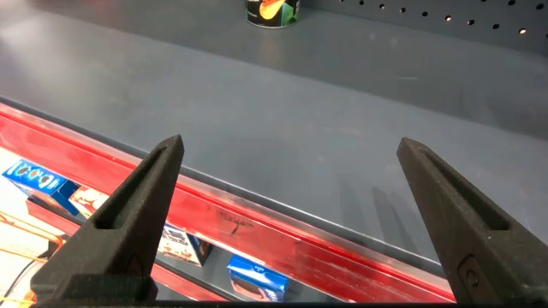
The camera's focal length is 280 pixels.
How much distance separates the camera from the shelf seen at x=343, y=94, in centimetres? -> 27.7 centimetres or so.
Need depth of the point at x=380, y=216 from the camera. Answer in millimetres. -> 191 millimetres, roughly.
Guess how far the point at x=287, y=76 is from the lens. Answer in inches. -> Estimated at 11.6 inches.
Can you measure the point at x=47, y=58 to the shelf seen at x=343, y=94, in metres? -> Somewhere around 0.322 metres.
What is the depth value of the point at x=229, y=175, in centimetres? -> I'd say 21.0 centimetres.
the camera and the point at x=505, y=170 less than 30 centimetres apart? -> yes
